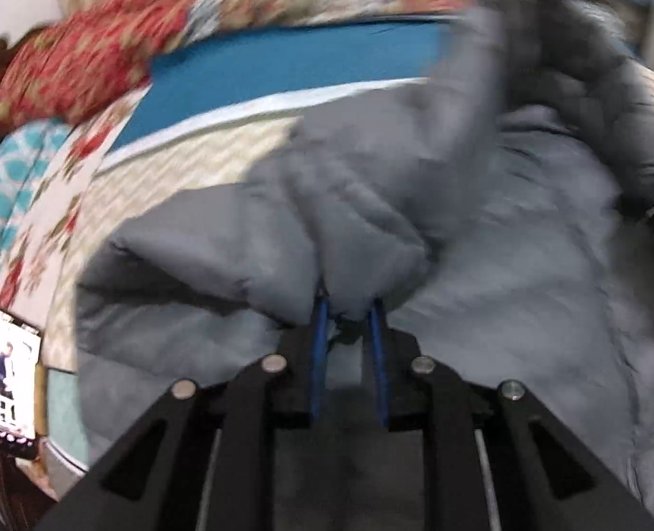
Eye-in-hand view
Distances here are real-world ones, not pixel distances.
| point (135, 202) / point (581, 282) distance | 37.4 centimetres. |
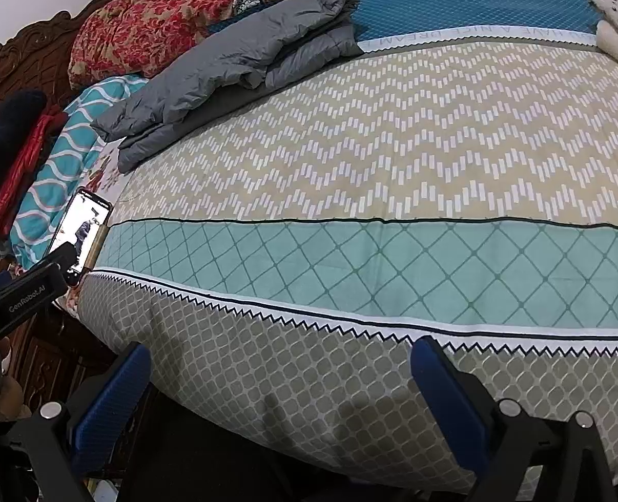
| point (387, 114) / point (17, 187) distance | 84.2 centimetres. |
